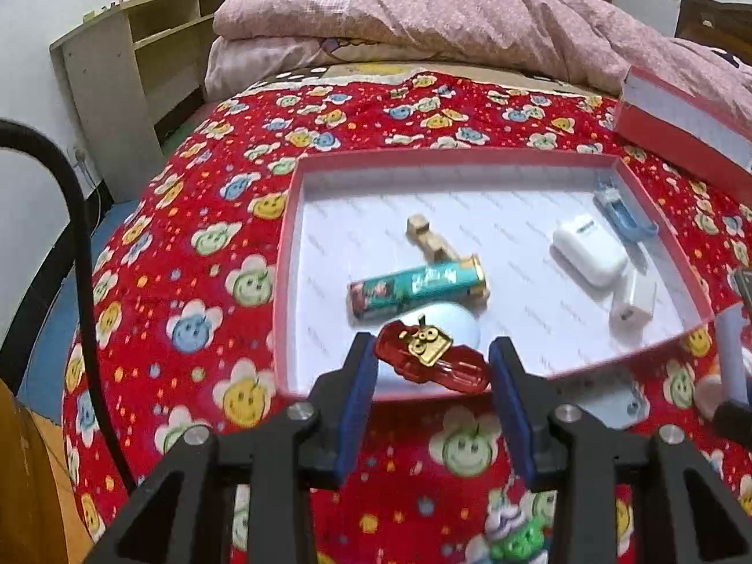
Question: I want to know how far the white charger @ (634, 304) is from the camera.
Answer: Roughly 8.0in

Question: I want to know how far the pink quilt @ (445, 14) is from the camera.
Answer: Roughly 23.7in

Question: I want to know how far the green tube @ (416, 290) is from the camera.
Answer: Roughly 7.9in

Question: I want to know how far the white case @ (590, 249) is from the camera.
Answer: Roughly 9.0in

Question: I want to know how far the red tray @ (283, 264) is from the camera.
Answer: Roughly 7.6in

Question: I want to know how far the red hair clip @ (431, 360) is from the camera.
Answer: Roughly 4.4in

